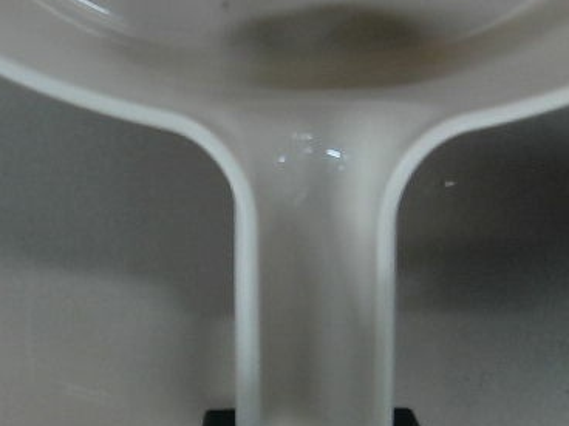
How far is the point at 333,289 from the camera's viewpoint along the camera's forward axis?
15.1 centimetres

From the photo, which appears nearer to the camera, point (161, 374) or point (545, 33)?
point (545, 33)

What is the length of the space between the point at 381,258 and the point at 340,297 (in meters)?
0.01

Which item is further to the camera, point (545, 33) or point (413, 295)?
point (413, 295)

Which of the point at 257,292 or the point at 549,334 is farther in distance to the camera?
the point at 549,334

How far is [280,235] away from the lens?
0.497ft

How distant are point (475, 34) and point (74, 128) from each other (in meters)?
0.11

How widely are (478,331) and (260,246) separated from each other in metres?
0.09

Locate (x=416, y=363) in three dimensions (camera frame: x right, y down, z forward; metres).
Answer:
(0.040, 0.046, 0.217)

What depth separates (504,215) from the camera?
0.21 meters

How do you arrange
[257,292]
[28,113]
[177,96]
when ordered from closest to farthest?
[257,292] < [177,96] < [28,113]

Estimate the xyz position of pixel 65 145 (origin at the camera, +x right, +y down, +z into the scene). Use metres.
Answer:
(-0.060, -0.019, 0.200)

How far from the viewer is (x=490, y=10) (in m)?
0.19

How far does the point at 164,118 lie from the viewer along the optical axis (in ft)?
0.47

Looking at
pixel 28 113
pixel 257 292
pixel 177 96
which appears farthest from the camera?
pixel 28 113

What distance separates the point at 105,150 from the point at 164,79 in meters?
0.03

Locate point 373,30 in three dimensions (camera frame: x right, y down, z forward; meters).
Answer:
(0.023, -0.047, 0.192)

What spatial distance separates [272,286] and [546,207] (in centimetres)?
9.5

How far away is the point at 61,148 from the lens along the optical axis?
0.20 metres

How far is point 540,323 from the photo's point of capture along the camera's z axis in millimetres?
214

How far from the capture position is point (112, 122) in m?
0.20

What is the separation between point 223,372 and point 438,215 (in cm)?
7.9

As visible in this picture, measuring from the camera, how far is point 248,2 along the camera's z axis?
0.19 m
